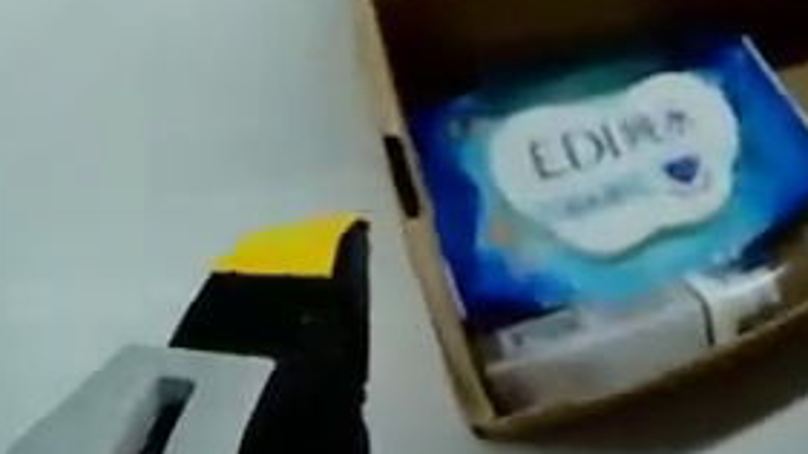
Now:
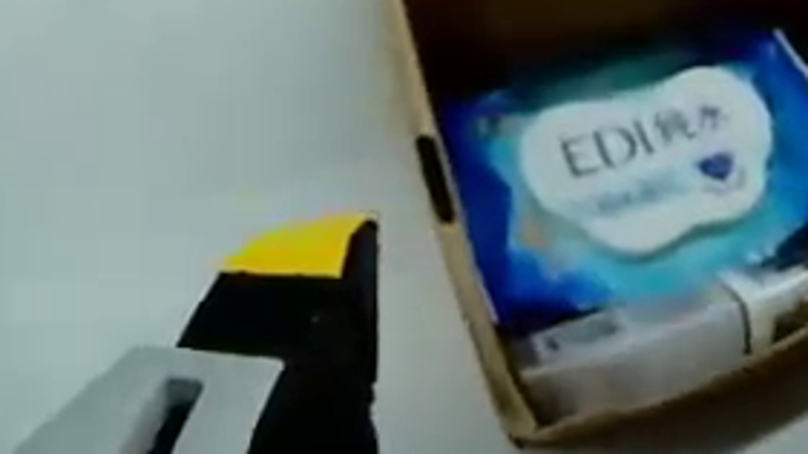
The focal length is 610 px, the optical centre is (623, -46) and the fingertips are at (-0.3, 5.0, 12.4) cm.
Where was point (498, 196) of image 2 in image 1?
[468, 197]
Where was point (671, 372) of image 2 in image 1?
[631, 368]
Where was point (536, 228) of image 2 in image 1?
[505, 228]
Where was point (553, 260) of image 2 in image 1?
[521, 259]
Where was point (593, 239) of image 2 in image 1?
[561, 241]
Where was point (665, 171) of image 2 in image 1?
[631, 174]
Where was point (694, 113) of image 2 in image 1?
[661, 117]
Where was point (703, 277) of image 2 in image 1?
[667, 277]
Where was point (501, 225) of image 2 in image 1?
[470, 225]
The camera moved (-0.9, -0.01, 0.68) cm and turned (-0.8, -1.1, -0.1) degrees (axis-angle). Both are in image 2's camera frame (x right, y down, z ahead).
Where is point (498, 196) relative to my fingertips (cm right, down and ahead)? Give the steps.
Match in image 1: (468, 197)
Lens distortion: too large to triangulate
Depth: about 21.3 cm
Right of the camera: about -4.7 cm
Down from the camera: about 9.1 cm
From the fingertips = (right, down, depth) - fingertips = (-4.7, 9.1, 21.3) - (-0.3, 5.0, 12.4) = (-4.4, 4.1, 8.9) cm
Is that point where the fingertips would close? no
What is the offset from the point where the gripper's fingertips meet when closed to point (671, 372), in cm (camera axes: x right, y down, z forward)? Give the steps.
Match in image 1: (631, 368)
Lens distortion: too large to triangulate
Depth: about 16.5 cm
Right of the camera: about 1.6 cm
Down from the camera: about 13.7 cm
From the fingertips = (right, down, depth) - fingertips = (1.6, 13.7, 16.5) - (-0.3, 5.0, 12.4) = (1.9, 8.7, 4.1) cm
Is that point where the fingertips would close? no
